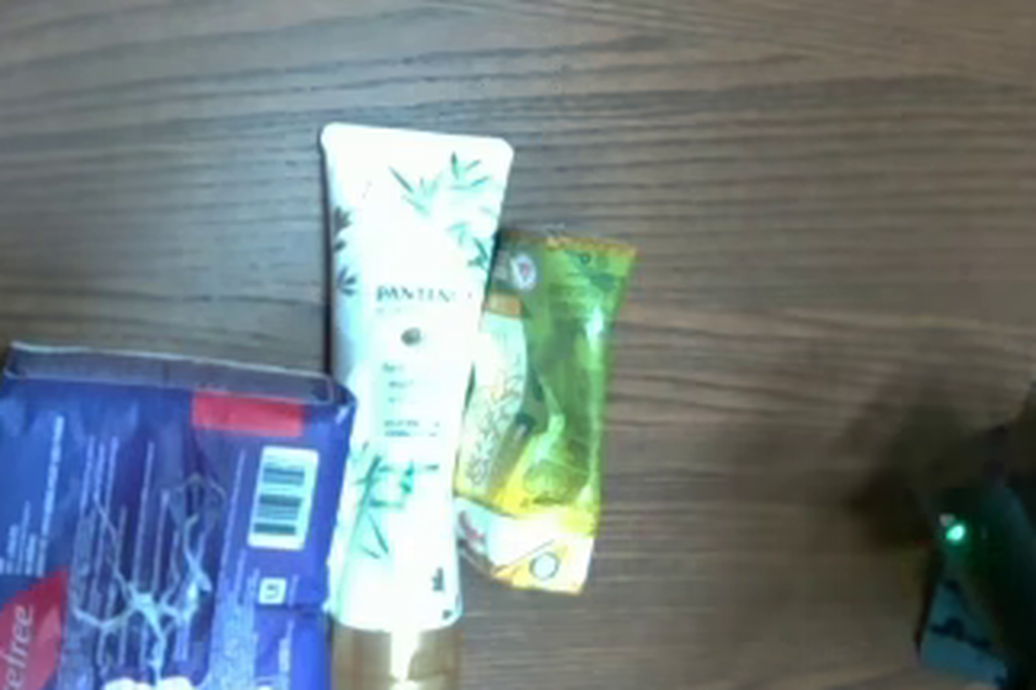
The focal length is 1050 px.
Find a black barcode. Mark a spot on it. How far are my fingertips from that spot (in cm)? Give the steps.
Where the fingertips would meet: pixel (485, 566), depth: about 9.5 cm
Black barcode: pixel (287, 470), depth: about 35.1 cm
Forward = object depth - fingertip depth = 35.1 - 9.5 = 25.6 cm
Right of the fingertips: about -6.9 cm
Down from the fingertips: about 5.8 cm
Straight-line distance = sqrt(forward^2 + right^2 + down^2) = sqrt(25.6^2 + (-6.9)^2 + 5.8^2) = 27.1 cm
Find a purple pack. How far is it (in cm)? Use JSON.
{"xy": [152, 495], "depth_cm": 33.5}
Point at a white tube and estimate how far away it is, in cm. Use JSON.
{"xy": [415, 181], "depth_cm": 41.2}
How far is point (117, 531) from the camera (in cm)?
33.1
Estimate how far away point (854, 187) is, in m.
0.495
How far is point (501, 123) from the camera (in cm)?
44.3
